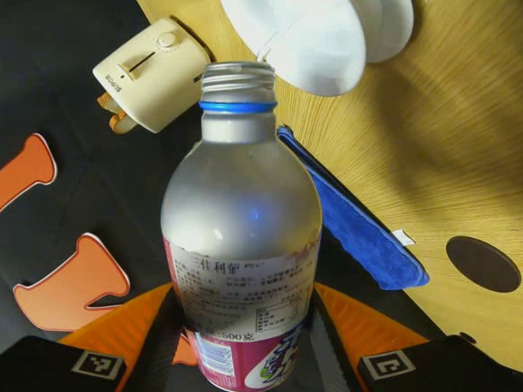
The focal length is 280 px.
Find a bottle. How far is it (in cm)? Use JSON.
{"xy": [241, 208], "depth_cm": 8.5}
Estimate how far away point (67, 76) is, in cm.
45.1
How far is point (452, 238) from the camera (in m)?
0.209
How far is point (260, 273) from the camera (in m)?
0.086
